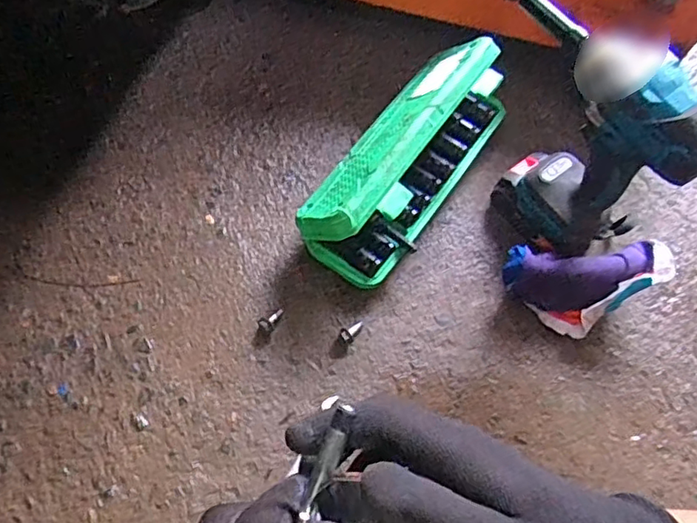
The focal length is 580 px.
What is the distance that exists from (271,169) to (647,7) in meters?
0.445

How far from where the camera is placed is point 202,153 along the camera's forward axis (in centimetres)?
66.5

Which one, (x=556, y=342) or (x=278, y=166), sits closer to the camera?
(x=556, y=342)

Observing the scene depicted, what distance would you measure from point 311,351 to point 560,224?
0.923 feet

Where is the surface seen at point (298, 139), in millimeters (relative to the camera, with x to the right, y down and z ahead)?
(-59, -144, 682)

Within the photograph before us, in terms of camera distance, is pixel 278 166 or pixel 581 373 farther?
pixel 278 166

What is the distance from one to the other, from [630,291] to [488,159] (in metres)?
0.224

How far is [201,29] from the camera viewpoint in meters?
0.732

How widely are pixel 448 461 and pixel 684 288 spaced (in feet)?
1.651

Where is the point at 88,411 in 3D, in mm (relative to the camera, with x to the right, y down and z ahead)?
(-248, 143, 542)

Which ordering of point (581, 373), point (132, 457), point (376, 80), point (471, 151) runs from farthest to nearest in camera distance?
point (376, 80) > point (471, 151) > point (581, 373) > point (132, 457)

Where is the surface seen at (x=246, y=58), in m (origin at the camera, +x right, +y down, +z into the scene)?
(-0.128, -0.253, 0.726)

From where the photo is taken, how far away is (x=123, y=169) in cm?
64.8

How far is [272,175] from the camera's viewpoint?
25.95 inches

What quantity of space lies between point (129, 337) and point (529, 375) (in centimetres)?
40.5

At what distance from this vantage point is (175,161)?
2.156 feet

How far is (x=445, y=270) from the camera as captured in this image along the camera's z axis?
0.627 meters

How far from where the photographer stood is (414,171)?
0.651 meters

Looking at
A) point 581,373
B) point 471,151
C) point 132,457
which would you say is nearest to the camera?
point 132,457

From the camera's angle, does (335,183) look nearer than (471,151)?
Yes

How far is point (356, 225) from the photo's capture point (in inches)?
20.76

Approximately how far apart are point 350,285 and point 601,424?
285 millimetres

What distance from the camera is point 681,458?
56.5 centimetres
